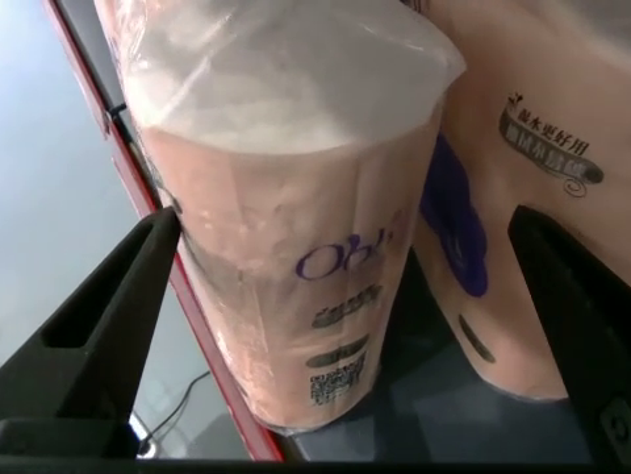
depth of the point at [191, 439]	112 cm
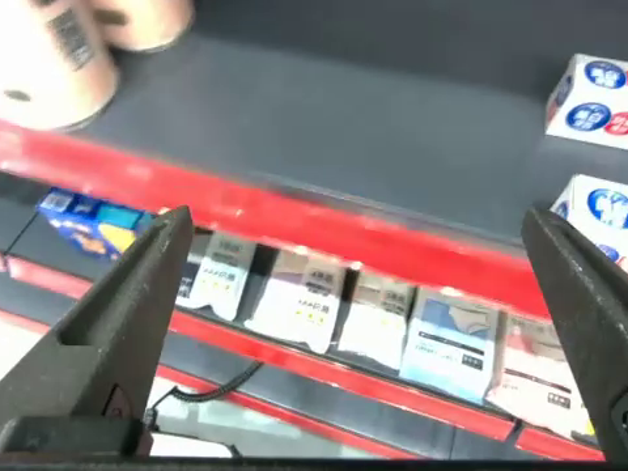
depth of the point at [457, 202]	31 cm
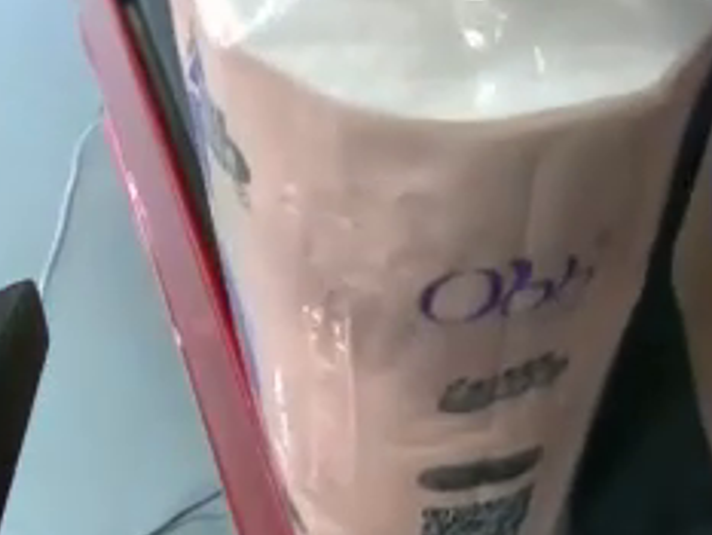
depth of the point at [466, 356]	16 cm
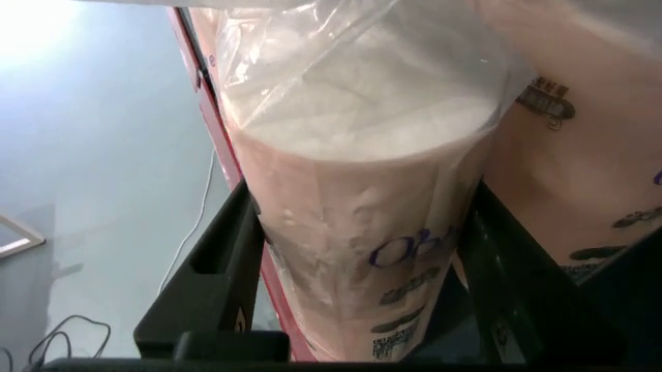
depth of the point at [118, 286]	123 cm
